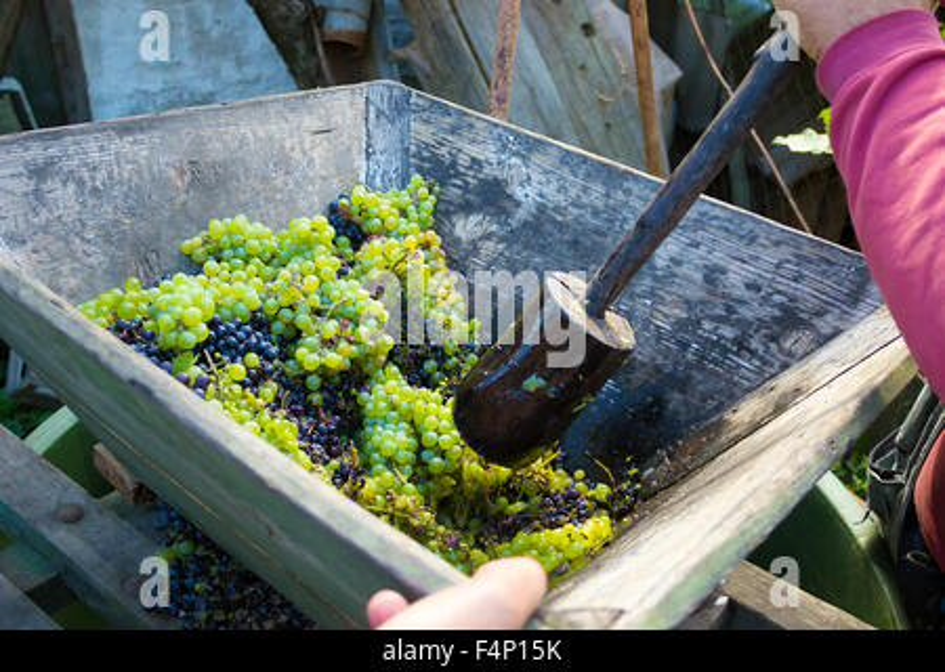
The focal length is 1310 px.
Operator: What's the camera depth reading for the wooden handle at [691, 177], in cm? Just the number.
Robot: 131
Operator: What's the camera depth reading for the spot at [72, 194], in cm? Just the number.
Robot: 145
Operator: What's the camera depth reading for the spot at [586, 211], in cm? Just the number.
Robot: 163
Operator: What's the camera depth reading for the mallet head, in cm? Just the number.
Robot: 139
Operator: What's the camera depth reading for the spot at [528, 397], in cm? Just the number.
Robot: 140
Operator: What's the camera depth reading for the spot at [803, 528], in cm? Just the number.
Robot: 156
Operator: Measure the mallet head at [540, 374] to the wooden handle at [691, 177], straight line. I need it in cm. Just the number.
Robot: 26
